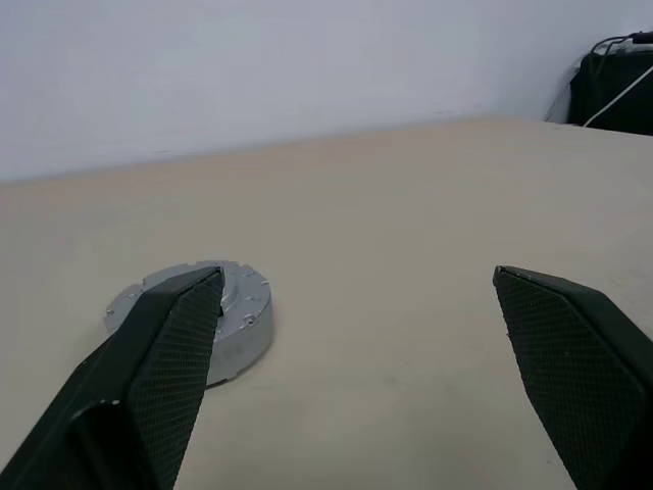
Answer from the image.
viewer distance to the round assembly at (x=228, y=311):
0.21 metres
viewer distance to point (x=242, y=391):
0.20 metres
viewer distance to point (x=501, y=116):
0.85 metres
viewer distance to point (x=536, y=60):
0.89 metres
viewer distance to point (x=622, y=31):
0.94 metres
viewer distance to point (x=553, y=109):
0.97 metres
